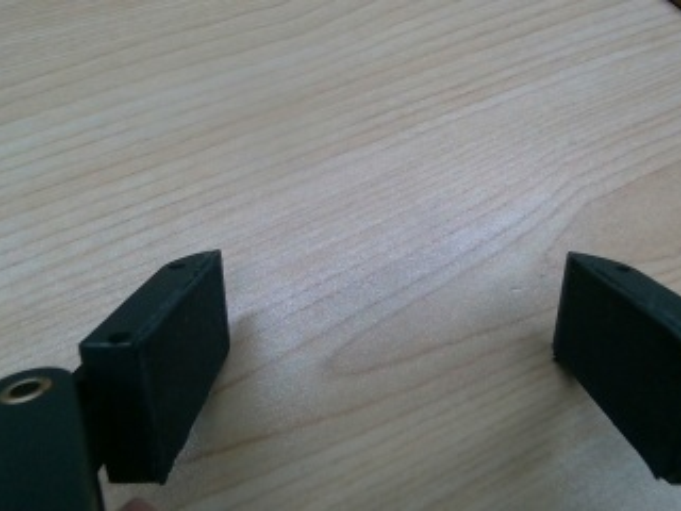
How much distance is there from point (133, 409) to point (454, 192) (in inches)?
3.72

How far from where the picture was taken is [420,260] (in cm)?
11.6

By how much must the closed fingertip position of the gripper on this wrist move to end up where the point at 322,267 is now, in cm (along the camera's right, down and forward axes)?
(-1.6, -0.5, 0.2)

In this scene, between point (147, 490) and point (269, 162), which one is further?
point (269, 162)

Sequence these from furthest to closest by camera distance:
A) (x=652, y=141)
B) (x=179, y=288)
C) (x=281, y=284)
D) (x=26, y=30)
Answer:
1. (x=26, y=30)
2. (x=652, y=141)
3. (x=281, y=284)
4. (x=179, y=288)

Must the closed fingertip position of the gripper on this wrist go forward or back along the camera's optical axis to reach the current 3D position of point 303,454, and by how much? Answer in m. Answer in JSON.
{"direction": "back", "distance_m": 0.018}

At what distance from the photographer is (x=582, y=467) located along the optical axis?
0.094m

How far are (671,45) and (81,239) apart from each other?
0.639ft

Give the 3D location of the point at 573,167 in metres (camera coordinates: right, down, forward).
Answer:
(0.066, -0.025, 0.130)

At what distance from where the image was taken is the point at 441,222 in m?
0.121

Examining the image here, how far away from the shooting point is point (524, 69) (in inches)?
5.86

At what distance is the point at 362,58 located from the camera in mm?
152

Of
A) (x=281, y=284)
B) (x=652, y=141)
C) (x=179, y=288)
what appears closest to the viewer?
(x=179, y=288)

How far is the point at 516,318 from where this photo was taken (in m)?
0.109

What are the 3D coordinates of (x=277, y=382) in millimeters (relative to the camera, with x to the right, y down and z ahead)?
(-14, 28, 102)

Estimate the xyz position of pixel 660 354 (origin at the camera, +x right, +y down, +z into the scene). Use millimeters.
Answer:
(46, 14, 65)

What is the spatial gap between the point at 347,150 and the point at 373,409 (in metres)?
0.072

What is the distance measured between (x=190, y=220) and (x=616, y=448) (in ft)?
0.369

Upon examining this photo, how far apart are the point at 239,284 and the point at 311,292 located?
1.8 centimetres

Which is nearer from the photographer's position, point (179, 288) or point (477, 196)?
point (179, 288)

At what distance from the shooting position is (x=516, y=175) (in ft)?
0.422

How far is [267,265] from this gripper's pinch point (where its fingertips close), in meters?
0.030

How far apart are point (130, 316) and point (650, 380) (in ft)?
0.253

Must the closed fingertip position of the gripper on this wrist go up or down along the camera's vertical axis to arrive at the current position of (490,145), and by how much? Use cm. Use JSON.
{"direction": "up", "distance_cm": 3.9}

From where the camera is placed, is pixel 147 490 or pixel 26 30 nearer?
pixel 147 490

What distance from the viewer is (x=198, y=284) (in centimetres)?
7.9

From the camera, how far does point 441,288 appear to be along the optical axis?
0.369 feet
